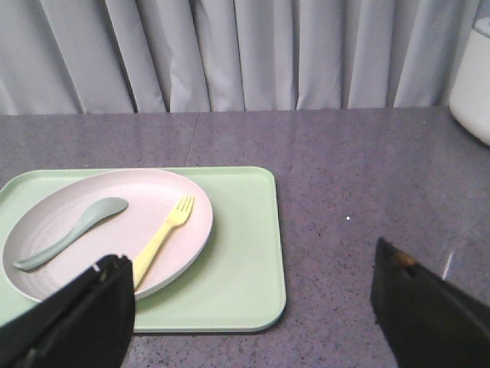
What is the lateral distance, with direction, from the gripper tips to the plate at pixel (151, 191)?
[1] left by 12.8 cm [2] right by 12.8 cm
1
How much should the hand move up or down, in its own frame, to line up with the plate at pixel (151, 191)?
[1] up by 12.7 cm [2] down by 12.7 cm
2
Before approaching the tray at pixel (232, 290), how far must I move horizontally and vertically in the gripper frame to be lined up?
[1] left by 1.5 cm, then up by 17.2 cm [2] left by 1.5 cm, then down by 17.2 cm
2
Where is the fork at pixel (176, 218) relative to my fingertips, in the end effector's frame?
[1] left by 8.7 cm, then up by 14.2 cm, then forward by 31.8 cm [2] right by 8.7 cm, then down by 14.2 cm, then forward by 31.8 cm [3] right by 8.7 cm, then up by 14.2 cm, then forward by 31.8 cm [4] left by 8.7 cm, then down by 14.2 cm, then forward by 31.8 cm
4
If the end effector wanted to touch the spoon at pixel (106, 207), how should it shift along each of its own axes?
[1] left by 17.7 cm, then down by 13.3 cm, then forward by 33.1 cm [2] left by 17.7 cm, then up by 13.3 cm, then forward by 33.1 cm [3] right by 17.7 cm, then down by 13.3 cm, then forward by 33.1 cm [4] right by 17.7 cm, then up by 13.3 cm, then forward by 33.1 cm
1
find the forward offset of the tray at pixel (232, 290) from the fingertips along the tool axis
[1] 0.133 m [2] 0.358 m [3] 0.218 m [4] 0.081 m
3
